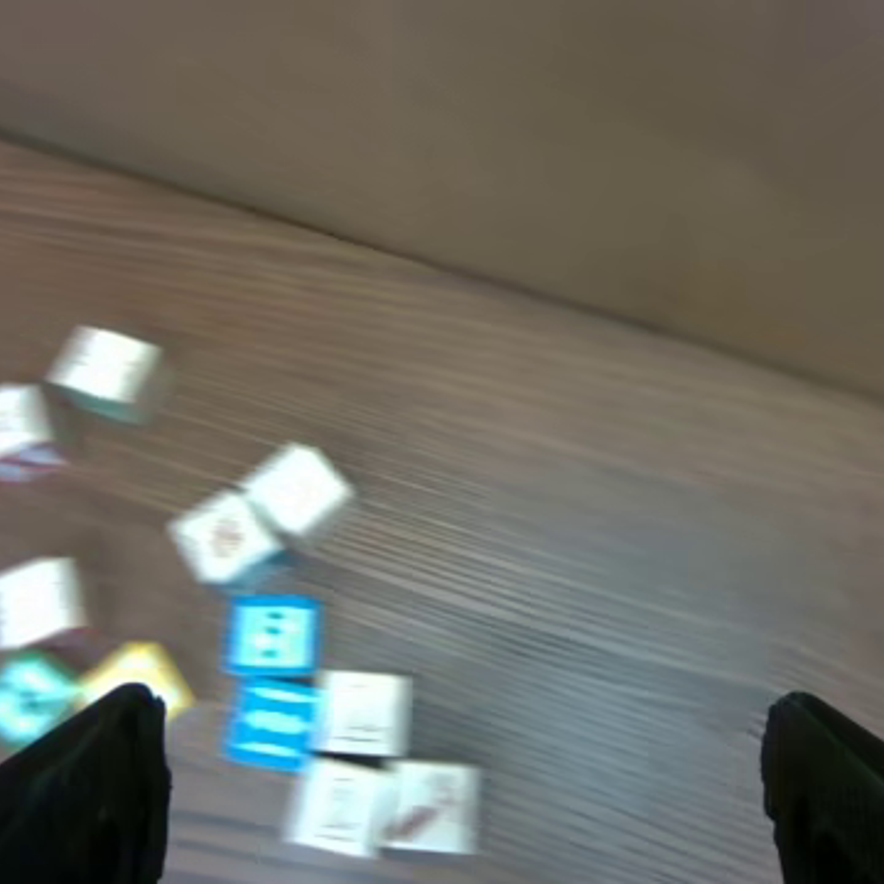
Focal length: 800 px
Q: Is the white picture cube @ (106, 372) inside 20cm of the manipulator's finger tips?
A: no
Q: Quick one: lateral offset from the jaws to the blue-faced cube @ (276, 622)? Report lengths in centimetres.
A: left: 8.3cm
Q: From the tips of the fingers, how far forward along the approach axis is the blue-faced cube @ (276, 622)? Report lengths in centimetres.
A: 18.1cm
